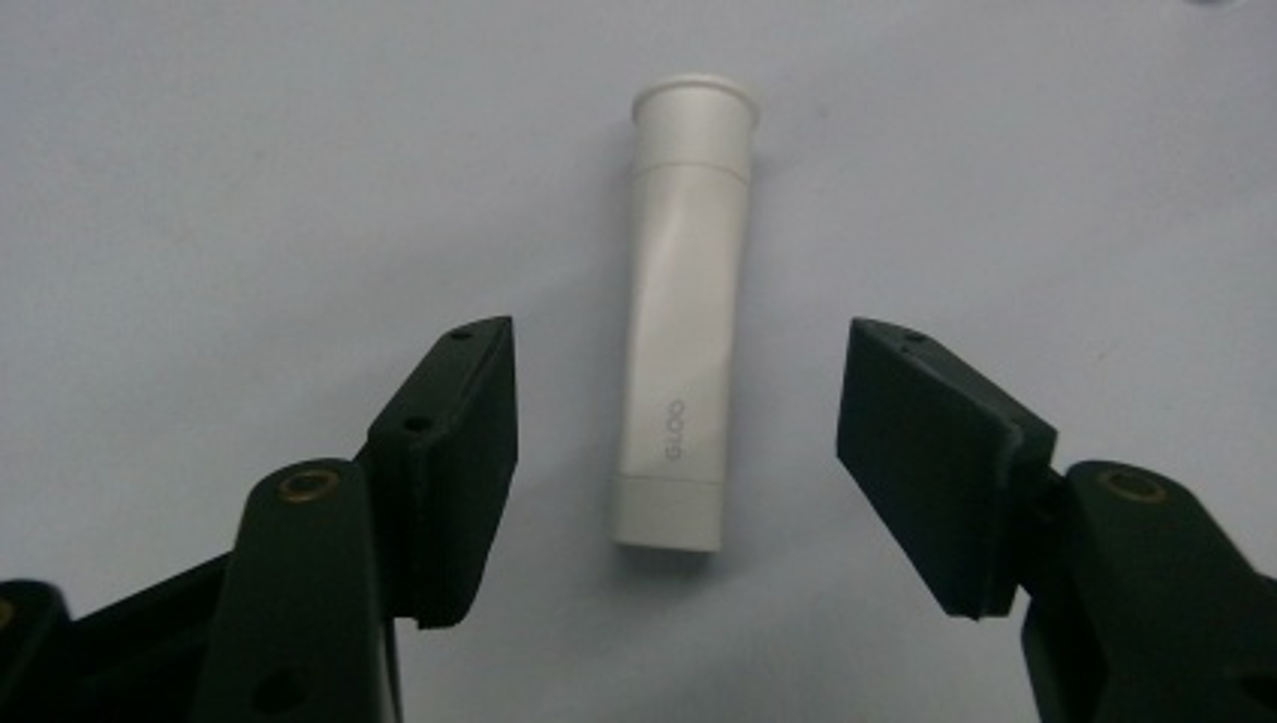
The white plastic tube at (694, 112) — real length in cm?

~8.7 centimetres

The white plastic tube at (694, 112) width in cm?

~1.8 centimetres

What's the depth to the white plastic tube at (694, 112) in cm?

~12.3 centimetres

